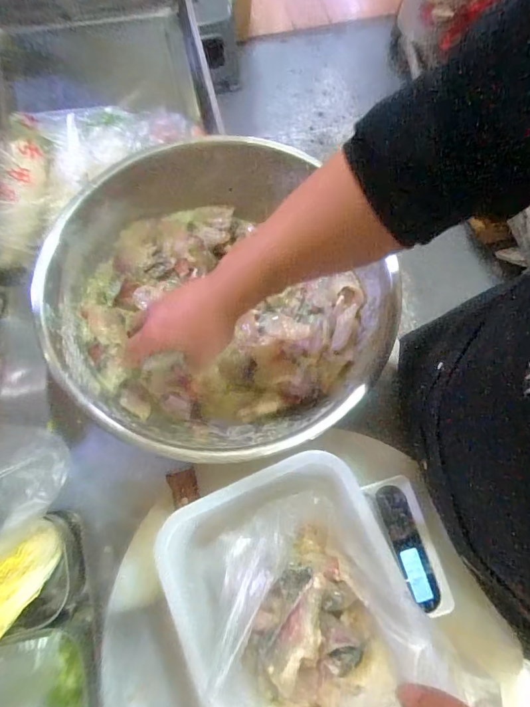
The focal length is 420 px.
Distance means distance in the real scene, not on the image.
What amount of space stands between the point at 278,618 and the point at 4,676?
0.797 feet

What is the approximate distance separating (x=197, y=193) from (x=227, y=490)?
393mm

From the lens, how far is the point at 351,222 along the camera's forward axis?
0.34 meters

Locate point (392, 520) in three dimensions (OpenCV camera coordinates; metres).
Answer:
(0.133, 0.173, 0.438)

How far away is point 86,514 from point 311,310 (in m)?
0.36

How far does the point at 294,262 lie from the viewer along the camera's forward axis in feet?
1.20

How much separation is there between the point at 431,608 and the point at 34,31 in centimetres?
106.9

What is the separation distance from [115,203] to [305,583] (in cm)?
47.2

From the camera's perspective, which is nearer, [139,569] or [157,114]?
[139,569]

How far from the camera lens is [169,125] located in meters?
0.64

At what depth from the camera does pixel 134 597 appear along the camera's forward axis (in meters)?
0.42

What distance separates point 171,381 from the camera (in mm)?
502

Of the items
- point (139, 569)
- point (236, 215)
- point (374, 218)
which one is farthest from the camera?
point (236, 215)

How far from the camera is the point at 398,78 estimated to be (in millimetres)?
1754

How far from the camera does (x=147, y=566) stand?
43.9 cm

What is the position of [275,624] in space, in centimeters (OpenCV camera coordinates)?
(0.9, 22.8, 35.6)

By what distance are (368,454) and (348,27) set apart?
2.04 m

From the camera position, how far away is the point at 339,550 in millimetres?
379

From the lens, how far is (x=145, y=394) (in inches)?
19.64

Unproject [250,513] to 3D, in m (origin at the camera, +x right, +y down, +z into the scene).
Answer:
(-0.015, 0.156, 0.413)

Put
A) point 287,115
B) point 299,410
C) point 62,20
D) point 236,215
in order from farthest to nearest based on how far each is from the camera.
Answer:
point 287,115
point 62,20
point 236,215
point 299,410

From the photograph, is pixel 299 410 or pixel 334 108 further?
pixel 334 108

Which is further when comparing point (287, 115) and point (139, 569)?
point (287, 115)
